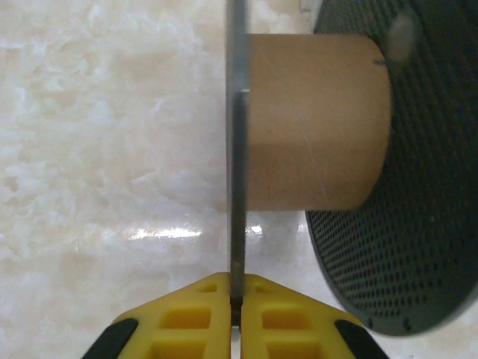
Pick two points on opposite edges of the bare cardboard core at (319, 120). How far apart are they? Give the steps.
Physical size ≈ 7.5 cm
Endpoints: (318, 209), (320, 34)
Size in pixels = sqrt((320 - 318)^2 + (209 - 34)^2) = 175 px
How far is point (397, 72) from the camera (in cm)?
10.5
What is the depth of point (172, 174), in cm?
25.0
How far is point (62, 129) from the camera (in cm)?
24.9
